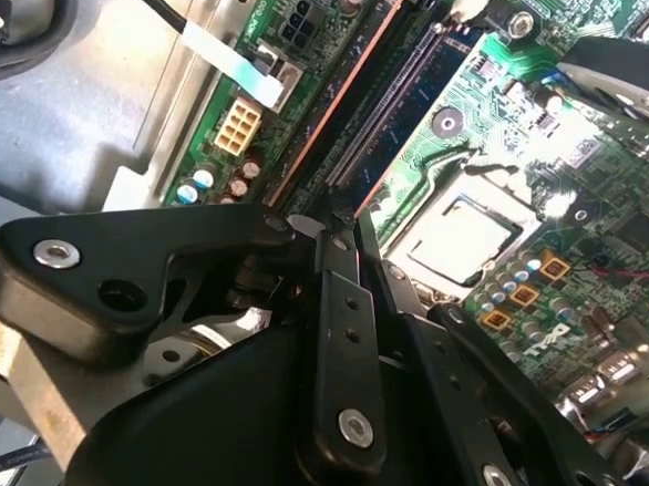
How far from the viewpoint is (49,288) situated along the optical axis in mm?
63

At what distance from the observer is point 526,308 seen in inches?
8.54

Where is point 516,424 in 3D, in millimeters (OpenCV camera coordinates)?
(41, 39, 92)

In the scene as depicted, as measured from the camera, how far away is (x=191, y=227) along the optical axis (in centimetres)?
9.4

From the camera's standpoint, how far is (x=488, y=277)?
0.200 m

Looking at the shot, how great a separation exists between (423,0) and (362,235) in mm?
74

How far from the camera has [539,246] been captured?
0.638ft

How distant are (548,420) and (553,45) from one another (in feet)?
0.413

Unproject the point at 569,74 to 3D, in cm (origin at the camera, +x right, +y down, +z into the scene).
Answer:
(7.5, -5.1, 13.2)

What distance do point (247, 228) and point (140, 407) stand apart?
0.178 feet

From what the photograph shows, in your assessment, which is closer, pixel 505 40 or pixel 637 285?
pixel 505 40

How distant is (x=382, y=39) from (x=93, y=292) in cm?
11.8

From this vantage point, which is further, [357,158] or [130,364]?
[357,158]

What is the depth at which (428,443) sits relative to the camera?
0.240 ft

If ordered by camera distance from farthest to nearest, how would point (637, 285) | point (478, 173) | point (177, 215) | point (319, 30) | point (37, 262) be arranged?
point (637, 285) > point (478, 173) > point (319, 30) > point (177, 215) > point (37, 262)

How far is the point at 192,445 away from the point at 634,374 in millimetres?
246

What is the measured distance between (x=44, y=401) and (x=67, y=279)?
18 millimetres

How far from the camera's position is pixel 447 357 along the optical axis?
0.091 meters

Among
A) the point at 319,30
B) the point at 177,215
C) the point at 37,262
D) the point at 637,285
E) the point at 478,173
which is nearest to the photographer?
the point at 37,262

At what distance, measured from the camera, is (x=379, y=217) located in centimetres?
18.8

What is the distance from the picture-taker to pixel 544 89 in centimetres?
15.7

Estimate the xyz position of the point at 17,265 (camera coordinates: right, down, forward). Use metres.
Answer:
(-0.045, 0.003, 0.064)
